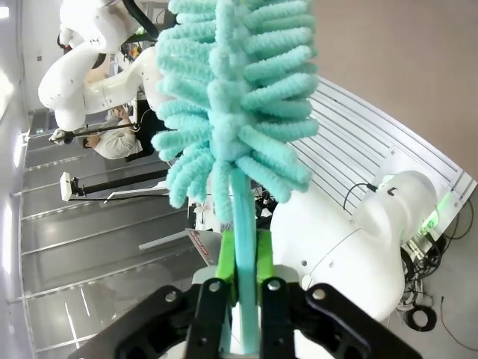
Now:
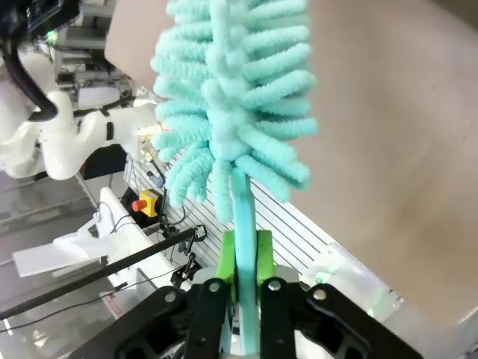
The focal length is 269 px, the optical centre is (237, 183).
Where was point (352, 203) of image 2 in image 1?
[392, 77]
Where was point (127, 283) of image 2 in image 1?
[211, 229]
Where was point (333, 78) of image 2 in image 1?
out of view
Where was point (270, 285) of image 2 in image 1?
on the gripper
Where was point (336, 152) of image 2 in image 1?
[373, 40]
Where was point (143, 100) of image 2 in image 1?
hidden
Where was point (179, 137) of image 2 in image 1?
moved
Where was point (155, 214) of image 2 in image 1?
hidden
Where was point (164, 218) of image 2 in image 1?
hidden
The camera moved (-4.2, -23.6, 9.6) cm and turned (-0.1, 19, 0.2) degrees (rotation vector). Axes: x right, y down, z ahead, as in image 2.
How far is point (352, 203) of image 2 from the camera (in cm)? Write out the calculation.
Match in image 1: (392, 77)
Lens distortion: too large to triangulate
Depth by eye ≈ 40.5 cm
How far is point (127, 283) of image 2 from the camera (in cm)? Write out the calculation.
Match in image 1: (211, 229)
Lens distortion: too large to triangulate
Depth by eye ≈ 112.9 cm
